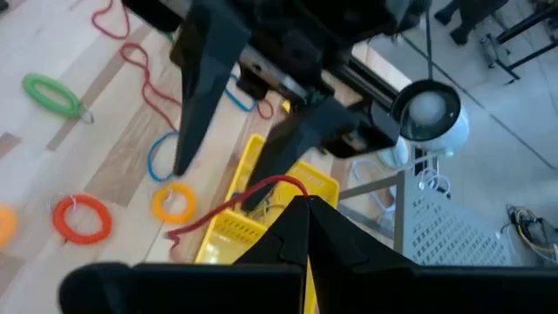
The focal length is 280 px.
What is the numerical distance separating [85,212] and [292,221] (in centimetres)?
29.9

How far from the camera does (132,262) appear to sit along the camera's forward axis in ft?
0.988

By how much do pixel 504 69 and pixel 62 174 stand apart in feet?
17.404

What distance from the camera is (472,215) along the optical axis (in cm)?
39.7

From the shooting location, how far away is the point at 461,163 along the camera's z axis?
2.588 metres

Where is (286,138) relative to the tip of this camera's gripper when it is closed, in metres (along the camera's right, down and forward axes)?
(-0.006, -0.030, 0.052)

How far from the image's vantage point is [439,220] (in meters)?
0.354

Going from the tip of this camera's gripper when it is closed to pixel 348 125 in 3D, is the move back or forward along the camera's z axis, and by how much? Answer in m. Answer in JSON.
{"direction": "forward", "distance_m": 0.058}

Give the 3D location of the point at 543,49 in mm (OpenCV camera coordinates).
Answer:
(3819, -1574, 4088)

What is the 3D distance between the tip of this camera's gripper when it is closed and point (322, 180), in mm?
313

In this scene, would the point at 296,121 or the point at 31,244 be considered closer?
the point at 296,121

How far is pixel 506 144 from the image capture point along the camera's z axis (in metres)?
3.281

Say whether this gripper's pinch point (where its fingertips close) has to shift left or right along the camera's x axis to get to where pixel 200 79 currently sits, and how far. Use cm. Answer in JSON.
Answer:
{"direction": "left", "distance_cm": 4.8}

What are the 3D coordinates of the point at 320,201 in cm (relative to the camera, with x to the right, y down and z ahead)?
(1.4, 1.5, 9.8)

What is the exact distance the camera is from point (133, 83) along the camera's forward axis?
36.9cm

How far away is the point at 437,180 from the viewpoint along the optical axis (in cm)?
56.8

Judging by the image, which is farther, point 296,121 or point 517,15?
point 517,15

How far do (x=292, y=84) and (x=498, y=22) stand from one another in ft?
18.981

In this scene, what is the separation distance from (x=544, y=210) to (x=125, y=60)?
4309 mm

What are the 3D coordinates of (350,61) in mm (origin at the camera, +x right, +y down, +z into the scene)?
(155, -211, 618)

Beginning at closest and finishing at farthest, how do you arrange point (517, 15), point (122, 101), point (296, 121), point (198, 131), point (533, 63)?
point (198, 131) < point (296, 121) < point (122, 101) < point (517, 15) < point (533, 63)

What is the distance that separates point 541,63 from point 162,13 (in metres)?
6.831

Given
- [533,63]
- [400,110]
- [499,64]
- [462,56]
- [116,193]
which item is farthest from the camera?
[533,63]

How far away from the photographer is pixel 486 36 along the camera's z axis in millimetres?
4141

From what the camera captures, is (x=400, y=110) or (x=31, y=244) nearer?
(x=31, y=244)

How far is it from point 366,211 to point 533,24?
206.45 inches

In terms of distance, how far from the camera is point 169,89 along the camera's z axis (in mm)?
393
